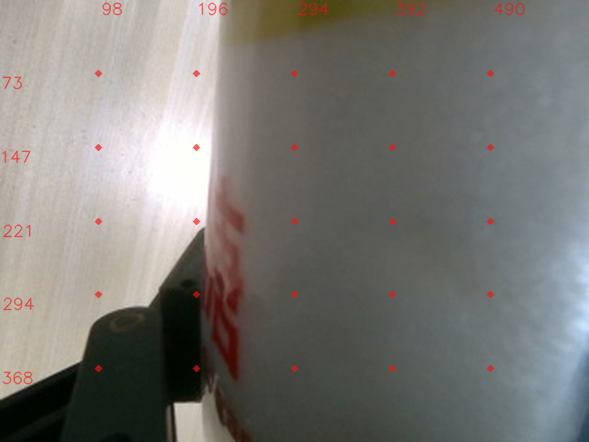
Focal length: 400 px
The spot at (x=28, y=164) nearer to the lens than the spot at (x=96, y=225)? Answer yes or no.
yes

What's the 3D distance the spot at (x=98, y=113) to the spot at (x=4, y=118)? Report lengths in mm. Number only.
49

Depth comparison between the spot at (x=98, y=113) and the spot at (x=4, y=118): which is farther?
spot at (x=98, y=113)

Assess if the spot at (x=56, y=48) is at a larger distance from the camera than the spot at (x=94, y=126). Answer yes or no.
no

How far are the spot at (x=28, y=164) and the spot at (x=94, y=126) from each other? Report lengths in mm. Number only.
40

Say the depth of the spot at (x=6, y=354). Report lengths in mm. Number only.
165

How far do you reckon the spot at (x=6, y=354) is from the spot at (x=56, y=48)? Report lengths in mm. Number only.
125

